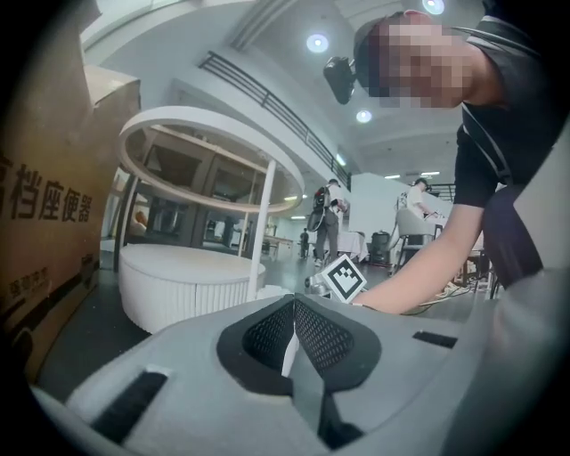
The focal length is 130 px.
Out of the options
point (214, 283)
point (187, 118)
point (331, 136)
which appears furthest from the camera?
point (331, 136)

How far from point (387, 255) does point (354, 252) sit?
1.973 m

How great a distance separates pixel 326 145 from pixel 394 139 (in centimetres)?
317.6

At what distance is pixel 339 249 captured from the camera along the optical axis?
2.287m

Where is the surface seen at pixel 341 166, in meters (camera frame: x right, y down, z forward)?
(2.070, -2.404, 4.832)

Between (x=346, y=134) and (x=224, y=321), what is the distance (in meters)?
6.316

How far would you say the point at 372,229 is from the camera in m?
4.100

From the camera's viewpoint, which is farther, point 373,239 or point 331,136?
point 331,136

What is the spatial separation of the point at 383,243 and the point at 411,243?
8.276 ft

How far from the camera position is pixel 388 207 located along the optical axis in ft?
12.696

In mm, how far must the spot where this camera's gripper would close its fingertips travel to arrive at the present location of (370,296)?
190

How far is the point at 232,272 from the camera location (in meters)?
0.309

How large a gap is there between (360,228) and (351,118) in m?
4.091

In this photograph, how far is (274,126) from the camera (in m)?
2.408

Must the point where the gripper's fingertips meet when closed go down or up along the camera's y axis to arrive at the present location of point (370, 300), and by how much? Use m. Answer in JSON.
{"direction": "down", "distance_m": 0.078}

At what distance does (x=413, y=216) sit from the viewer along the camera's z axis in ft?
3.212

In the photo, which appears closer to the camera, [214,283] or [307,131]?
[214,283]

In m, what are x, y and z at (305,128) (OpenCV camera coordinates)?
(0.497, -2.888, 3.376)

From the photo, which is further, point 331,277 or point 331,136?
point 331,136

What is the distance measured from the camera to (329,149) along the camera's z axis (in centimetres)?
433.1

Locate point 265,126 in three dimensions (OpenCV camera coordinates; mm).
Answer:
(-453, -2005, 2281)

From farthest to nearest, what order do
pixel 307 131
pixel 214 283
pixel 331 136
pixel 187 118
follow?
1. pixel 331 136
2. pixel 307 131
3. pixel 214 283
4. pixel 187 118

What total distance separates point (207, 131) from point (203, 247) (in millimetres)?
687

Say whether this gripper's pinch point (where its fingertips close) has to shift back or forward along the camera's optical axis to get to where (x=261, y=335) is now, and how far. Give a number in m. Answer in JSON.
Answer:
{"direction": "back", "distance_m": 0.045}

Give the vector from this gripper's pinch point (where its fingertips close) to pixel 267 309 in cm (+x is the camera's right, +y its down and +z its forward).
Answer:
(-2.2, 0.1, -2.9)

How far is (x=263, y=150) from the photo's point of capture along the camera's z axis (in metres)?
0.198

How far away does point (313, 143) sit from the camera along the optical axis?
364.0 cm
